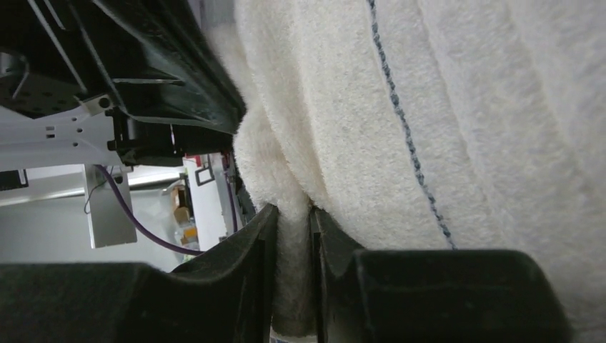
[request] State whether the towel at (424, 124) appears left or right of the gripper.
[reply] Right.
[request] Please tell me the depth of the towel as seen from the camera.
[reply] 9.9 cm.
